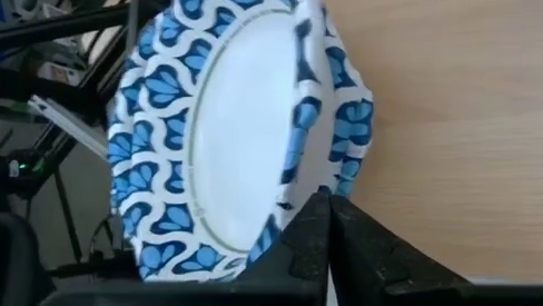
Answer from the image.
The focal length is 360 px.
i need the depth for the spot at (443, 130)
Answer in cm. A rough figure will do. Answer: The spot at (443, 130) sits about 19 centimeters away.
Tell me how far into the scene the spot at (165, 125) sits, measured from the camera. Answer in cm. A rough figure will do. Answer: 26 centimeters from the camera.
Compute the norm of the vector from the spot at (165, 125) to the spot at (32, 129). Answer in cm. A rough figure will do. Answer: I get 259 centimeters.
